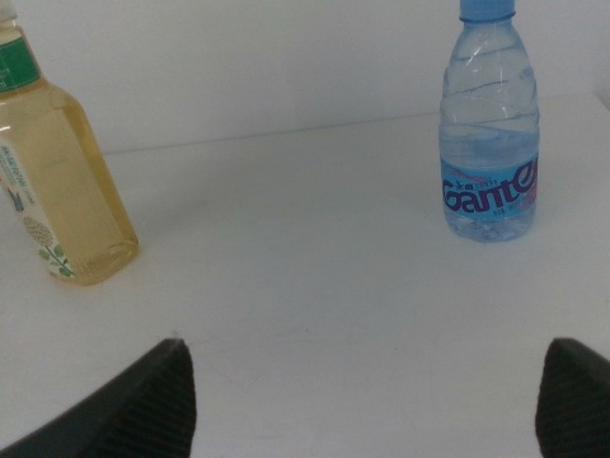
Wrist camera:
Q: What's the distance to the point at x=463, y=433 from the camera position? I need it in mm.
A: 273 millimeters
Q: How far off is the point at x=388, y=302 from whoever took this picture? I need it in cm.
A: 36.5 centimeters
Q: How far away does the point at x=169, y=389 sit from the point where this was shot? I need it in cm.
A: 10.4 centimeters
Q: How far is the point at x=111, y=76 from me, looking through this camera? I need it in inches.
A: 24.0 inches
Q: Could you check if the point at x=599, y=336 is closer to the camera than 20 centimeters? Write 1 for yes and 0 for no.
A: 0
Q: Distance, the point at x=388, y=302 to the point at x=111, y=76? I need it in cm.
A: 40.8 centimeters
